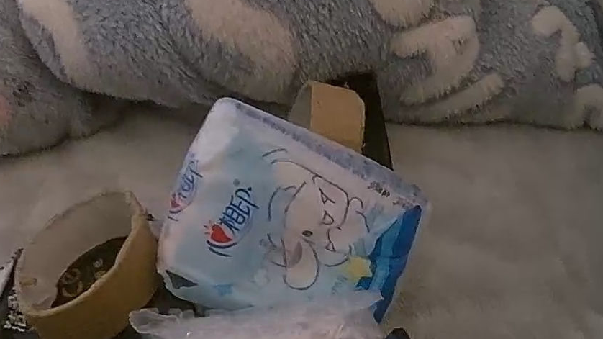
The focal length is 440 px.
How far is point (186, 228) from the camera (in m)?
0.123
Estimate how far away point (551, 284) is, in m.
0.135
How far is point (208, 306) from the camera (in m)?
0.127
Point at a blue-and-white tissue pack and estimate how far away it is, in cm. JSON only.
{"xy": [277, 215], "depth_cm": 12.0}
